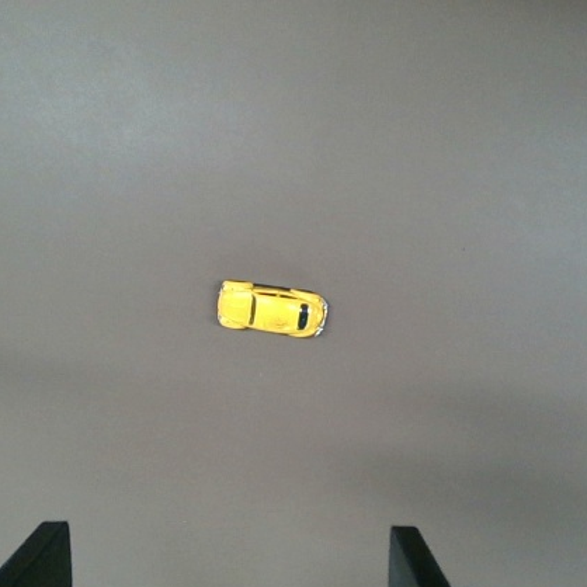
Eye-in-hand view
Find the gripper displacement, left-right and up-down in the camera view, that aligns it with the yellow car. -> right 0.033 metres; up 0.043 metres
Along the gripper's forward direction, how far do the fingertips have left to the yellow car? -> approximately 0.370 metres
